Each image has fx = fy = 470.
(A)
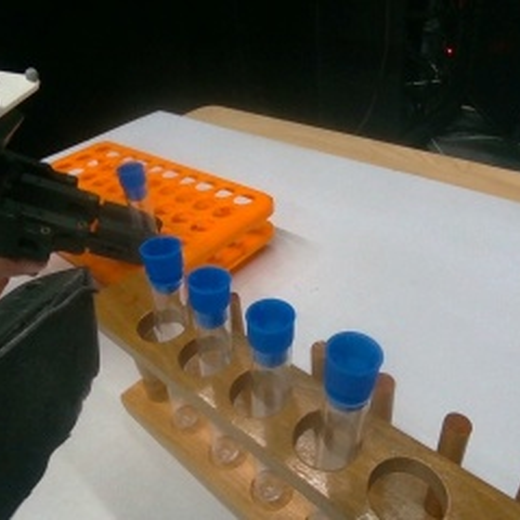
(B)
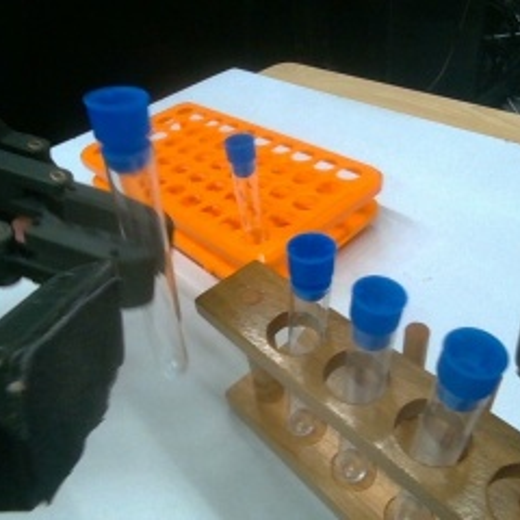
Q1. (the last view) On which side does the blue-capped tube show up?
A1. left

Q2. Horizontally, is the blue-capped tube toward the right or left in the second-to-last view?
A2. right

